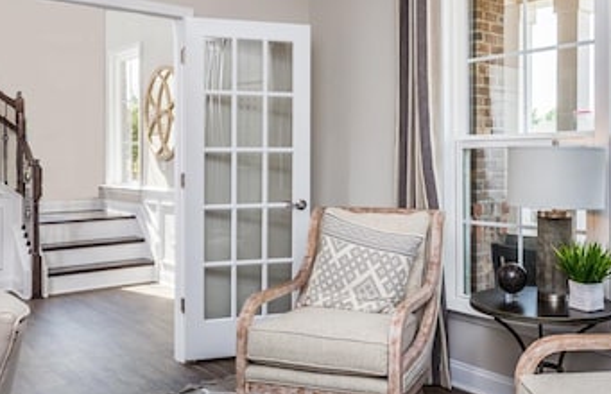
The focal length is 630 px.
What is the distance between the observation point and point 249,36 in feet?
12.7

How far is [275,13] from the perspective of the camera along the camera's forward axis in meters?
4.20

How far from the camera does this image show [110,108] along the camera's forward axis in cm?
743

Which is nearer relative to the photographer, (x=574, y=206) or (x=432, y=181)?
(x=574, y=206)

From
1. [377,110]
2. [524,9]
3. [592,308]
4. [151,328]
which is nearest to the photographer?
[592,308]

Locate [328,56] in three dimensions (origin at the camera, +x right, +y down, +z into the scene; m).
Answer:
(0.16, -0.93, 4.16)

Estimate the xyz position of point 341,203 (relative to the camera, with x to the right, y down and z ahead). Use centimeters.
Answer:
(24, 4, 411)

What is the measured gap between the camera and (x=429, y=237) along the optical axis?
2.95 metres

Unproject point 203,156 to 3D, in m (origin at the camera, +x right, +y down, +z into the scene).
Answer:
(-0.59, -0.24, 3.83)

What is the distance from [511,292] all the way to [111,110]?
5846 mm

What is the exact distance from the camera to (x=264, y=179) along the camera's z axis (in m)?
3.98

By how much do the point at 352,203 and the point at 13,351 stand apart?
295 centimetres

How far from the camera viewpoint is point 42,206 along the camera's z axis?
6948 mm

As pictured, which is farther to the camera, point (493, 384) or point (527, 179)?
point (493, 384)

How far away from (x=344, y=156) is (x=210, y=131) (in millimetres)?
846

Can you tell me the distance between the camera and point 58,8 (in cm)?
698

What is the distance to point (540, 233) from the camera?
2588 millimetres

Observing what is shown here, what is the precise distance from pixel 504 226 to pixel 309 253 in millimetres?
1003

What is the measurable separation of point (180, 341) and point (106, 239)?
118 inches

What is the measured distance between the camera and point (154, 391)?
11.1ft

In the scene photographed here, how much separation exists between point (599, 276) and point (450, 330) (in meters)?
1.15

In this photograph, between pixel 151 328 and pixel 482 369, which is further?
pixel 151 328

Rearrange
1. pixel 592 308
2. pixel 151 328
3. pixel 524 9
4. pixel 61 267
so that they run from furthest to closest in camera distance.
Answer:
pixel 61 267 → pixel 151 328 → pixel 524 9 → pixel 592 308
